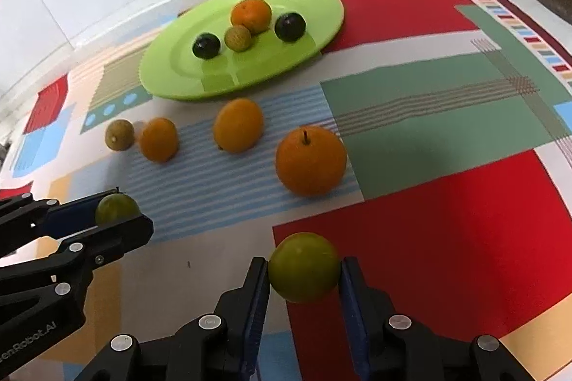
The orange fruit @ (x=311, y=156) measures 3.8cm across.
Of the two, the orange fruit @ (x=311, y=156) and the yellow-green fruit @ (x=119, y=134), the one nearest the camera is the orange fruit.
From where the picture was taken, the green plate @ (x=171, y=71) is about 26.2cm away.
